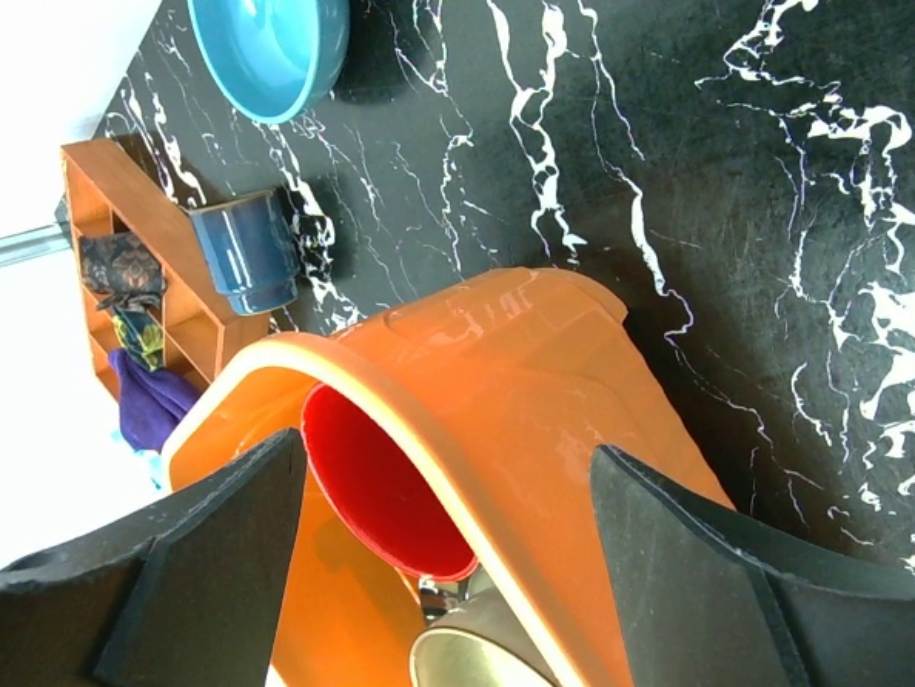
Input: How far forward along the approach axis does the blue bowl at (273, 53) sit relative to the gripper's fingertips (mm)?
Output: 309
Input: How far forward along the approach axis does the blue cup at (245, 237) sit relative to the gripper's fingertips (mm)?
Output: 262
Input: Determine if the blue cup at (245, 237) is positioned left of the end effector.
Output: Yes
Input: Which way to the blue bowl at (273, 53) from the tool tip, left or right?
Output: left
